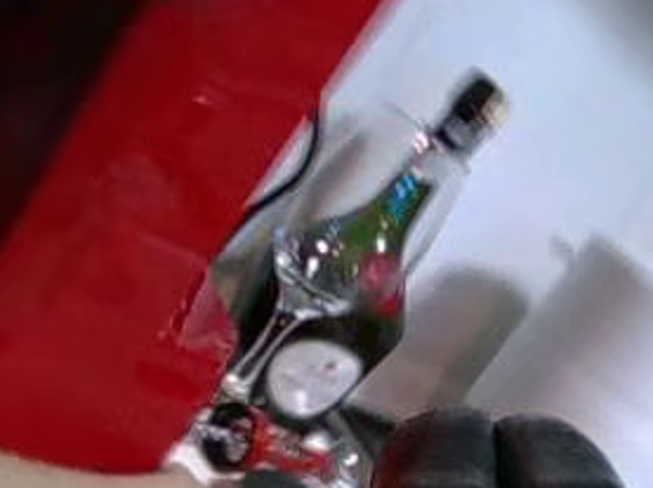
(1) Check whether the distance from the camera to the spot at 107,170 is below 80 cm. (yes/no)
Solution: Yes.
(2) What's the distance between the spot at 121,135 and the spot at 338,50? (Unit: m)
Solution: 0.086 m.
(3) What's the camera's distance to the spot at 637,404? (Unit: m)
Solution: 0.575 m.
